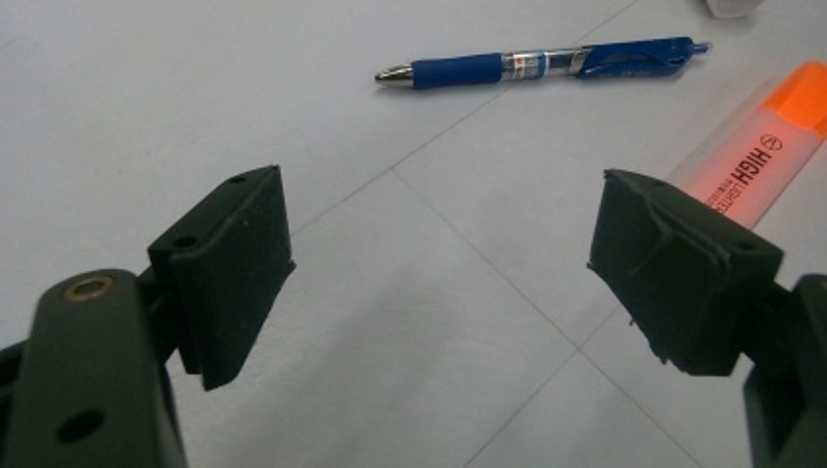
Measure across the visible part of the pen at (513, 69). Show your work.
Physical span ≈ 14.7 cm
Endpoints: (377, 81), (703, 53)
Span in the image = √((703 - 377)² + (81 - 53)²) = 327 px
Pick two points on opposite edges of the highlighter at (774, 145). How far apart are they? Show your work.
Physical span ≈ 2.5 cm
Endpoints: (746, 120), (799, 169)
Span in the image = √((799 - 746)² + (169 - 120)²) = 72 px
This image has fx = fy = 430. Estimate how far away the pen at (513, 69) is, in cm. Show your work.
Distance from the camera = focal length × physical span / span in the image = 430 × 14.7 / 327 = 19.3 cm
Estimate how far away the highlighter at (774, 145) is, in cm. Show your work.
Distance from the camera = focal length × physical span / span in the image = 430 × 2.5 / 72 = 14.9 cm
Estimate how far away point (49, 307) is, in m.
0.064
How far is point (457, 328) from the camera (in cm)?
13.6
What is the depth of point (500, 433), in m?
0.121
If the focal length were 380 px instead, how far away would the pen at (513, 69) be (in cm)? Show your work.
Distance from the camera = focal length × physical span / span in the image = 380 × 14.7 / 327 = 17.1 cm
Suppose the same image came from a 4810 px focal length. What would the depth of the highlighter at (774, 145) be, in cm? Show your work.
Distance from the camera = focal length × physical span / span in the image = 4810 × 2.5 / 72 = 167.0 cm
